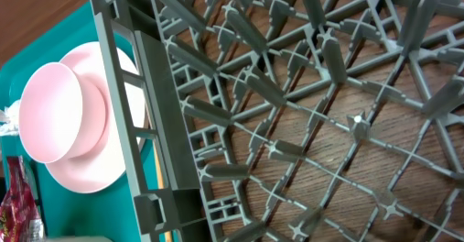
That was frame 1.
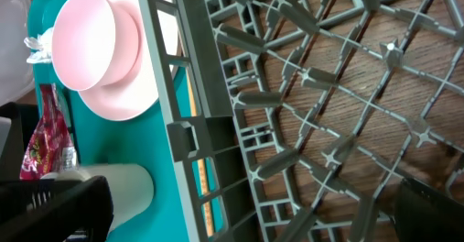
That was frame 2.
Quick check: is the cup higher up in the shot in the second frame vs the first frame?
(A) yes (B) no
(A)
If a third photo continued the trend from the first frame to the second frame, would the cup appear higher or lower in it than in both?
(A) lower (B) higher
(B)
